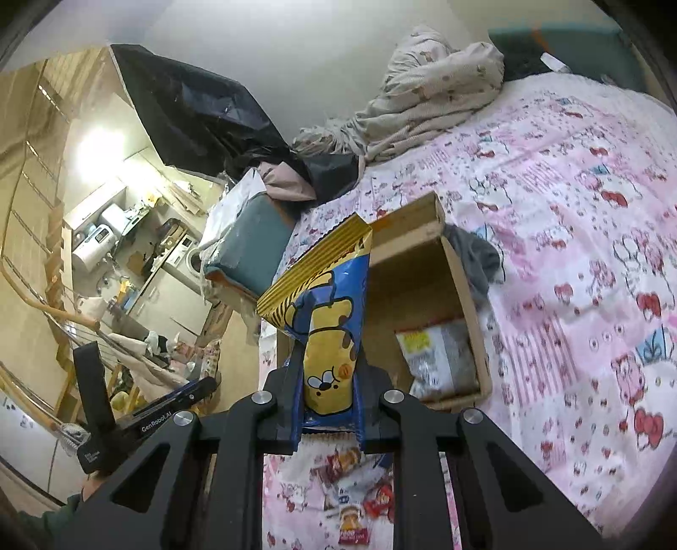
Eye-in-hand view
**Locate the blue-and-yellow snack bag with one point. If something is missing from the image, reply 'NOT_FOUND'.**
(334, 322)

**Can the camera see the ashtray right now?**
no

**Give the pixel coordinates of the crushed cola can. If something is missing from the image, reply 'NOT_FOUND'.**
NOT_FOUND

